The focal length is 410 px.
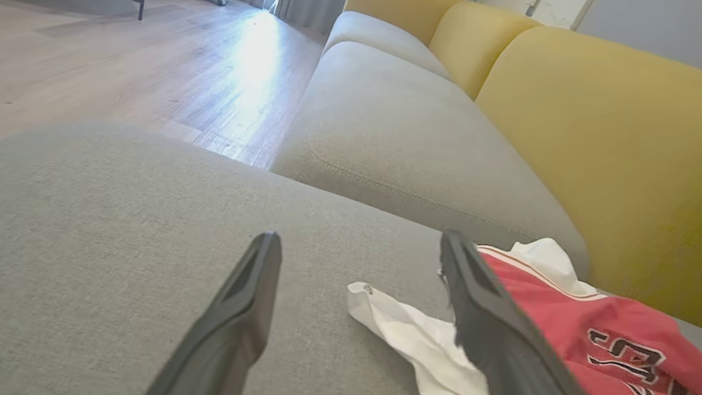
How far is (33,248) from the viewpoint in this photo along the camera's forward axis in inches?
9.60

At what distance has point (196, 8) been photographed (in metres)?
2.61

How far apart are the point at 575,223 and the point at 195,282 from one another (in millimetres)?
775

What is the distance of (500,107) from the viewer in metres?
1.35

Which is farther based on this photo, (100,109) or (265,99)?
(265,99)

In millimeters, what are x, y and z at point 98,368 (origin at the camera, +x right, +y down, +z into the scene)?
(-124, 84, 194)

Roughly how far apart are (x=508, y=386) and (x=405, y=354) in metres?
0.19

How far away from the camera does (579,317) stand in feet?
1.08

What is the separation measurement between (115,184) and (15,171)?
0.07m

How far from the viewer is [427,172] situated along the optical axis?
652 millimetres

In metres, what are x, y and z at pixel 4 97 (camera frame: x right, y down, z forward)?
(-0.881, -0.256, 1.015)

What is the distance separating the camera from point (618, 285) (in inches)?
26.53

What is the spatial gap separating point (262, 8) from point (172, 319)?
145.02 inches

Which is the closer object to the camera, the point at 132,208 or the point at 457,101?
the point at 132,208

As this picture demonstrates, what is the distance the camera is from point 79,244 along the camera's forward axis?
0.26m

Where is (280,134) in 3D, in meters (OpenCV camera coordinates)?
(-0.249, -0.221, 1.433)

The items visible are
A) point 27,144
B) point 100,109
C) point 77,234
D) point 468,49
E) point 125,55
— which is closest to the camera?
point 77,234

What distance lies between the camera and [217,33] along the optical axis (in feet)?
7.51

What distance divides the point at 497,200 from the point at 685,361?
0.38 m

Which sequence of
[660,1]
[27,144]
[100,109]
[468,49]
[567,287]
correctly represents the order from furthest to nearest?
[468,49] → [660,1] → [100,109] → [567,287] → [27,144]

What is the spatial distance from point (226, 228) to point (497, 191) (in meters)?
0.51

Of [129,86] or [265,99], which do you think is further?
[265,99]

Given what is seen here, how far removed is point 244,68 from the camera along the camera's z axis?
1.93 metres
